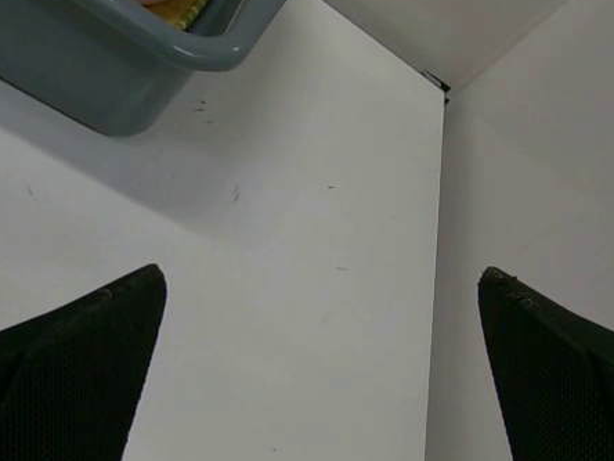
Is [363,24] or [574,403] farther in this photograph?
[363,24]

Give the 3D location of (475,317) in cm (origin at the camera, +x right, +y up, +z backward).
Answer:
(16.3, -8.4, -52.0)

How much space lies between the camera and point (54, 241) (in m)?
0.373

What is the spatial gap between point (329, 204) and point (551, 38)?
0.357 metres

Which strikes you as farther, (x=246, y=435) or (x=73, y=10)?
(x=246, y=435)

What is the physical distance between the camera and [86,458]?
0.109 m

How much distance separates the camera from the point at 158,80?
1.195 feet

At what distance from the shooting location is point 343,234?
52.2 cm

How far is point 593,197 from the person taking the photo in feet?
1.502

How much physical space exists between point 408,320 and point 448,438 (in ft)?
0.356

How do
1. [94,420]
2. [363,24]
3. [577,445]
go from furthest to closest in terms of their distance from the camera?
[363,24] → [94,420] → [577,445]

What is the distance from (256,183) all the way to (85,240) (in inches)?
6.28

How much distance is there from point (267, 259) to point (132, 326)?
329 mm

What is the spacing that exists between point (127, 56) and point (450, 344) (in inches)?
14.90

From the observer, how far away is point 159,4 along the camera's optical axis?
1.675 feet

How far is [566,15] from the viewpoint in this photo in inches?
24.59

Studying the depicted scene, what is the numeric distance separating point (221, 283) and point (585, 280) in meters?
0.290

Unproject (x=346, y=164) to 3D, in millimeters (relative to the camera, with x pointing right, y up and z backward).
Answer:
(42, 70, -573)

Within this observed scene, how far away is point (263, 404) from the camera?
1.308 ft

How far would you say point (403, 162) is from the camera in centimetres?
62.9

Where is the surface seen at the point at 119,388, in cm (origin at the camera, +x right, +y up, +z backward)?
(-4.1, -3.5, -12.4)

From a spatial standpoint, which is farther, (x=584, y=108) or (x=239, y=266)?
(x=584, y=108)

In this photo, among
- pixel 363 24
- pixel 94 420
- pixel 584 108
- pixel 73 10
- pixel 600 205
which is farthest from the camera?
pixel 363 24
